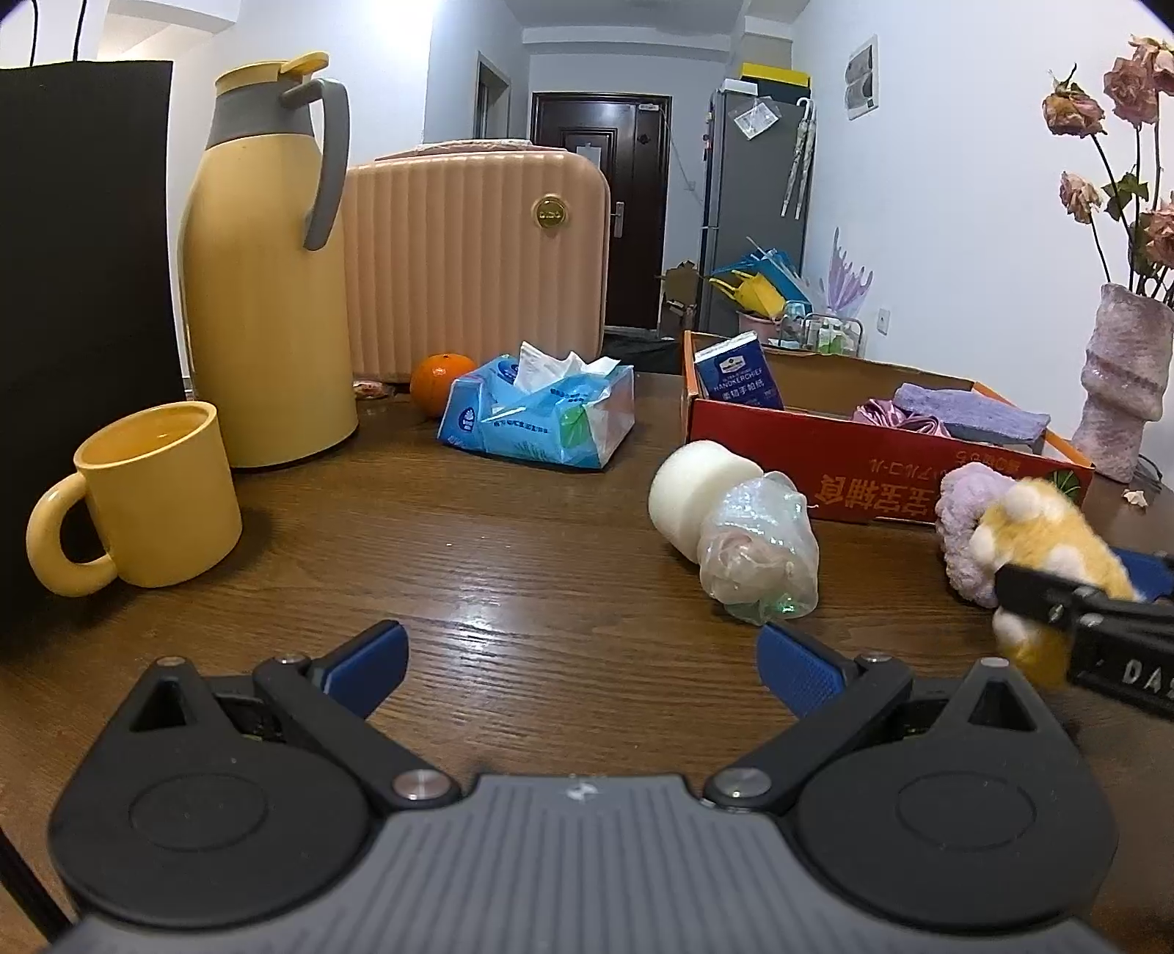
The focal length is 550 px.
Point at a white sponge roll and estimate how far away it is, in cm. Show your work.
Pixel: (695, 478)
Opposite edges: (663, 534), (727, 450)
Apparent size = √((727 − 663)² + (534 − 450)²) = 106 px
Real size ≈ 5.4 cm
Depth = focal length × real size / apparent size = 550 × 5.4 / 106 = 28.0 cm
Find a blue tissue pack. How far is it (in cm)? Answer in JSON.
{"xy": [572, 422], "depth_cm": 37.2}
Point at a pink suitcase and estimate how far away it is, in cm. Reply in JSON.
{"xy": [475, 246], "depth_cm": 45.4}
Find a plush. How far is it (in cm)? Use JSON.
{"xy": [1033, 525], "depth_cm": 17.2}
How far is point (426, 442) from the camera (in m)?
0.420
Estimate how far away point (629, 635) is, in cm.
23.7
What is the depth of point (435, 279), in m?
0.469
